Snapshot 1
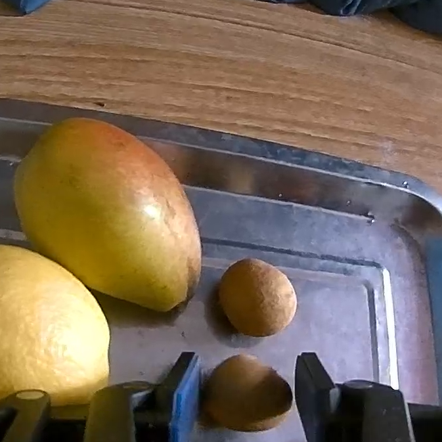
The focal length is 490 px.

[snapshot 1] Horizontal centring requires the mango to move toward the right.
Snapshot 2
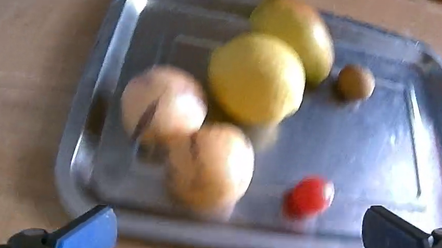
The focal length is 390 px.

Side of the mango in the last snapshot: right.
